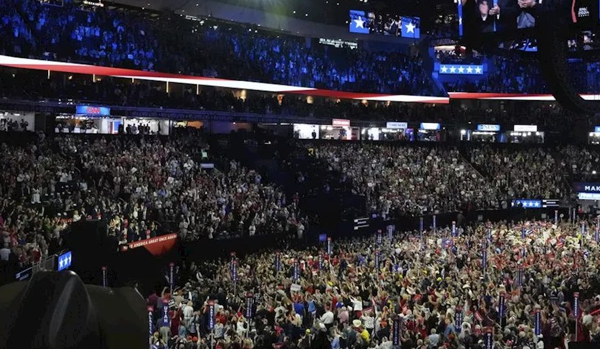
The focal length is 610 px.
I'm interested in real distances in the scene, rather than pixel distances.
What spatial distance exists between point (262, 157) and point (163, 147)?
6.53 meters

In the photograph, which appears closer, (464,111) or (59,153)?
(59,153)

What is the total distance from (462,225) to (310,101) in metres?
15.0

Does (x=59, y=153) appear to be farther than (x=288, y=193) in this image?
No

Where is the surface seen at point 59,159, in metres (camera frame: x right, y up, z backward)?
(-9.53, 0.62, -24.33)

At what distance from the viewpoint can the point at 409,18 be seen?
42956 millimetres

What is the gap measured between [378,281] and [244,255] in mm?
8304

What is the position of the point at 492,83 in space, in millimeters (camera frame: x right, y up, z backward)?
(15049, 7143, -46722)

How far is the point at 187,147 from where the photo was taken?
31.0 meters

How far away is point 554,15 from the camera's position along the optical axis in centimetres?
1087

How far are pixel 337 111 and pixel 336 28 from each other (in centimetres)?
584

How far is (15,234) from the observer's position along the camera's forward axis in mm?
16963

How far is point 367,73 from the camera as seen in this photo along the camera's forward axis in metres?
41.3

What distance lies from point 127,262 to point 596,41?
15.3 meters

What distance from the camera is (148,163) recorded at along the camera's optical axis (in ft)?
88.0

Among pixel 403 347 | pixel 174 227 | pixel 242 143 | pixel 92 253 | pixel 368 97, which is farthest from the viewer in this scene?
pixel 368 97

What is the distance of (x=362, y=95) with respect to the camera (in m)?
41.5

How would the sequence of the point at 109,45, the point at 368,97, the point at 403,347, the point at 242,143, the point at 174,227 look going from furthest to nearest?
the point at 368,97 > the point at 242,143 > the point at 109,45 > the point at 174,227 > the point at 403,347

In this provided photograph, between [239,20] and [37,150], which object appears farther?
[239,20]

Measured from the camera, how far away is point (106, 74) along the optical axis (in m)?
29.8

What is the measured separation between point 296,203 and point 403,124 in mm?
16490

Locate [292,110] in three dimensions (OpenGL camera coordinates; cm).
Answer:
(-49, 414, -3903)

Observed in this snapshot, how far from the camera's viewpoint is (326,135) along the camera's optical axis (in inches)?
1772
